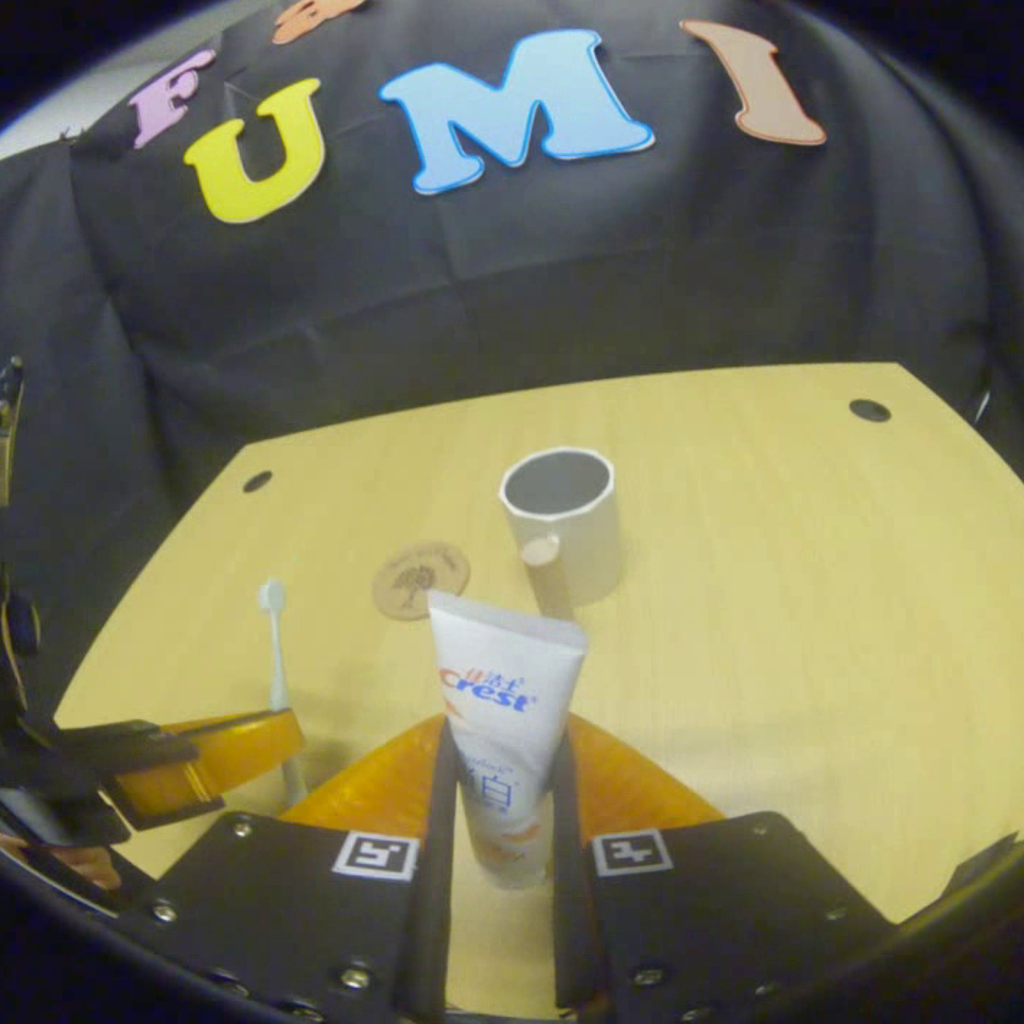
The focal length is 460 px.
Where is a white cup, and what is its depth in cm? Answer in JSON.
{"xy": [562, 480], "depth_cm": 33.3}
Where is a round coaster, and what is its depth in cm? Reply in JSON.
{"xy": [426, 566], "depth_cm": 40.8}
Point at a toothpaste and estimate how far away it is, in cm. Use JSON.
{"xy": [510, 653], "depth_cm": 10.0}
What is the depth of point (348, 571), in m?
0.428
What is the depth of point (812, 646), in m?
0.239
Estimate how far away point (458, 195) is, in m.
0.531
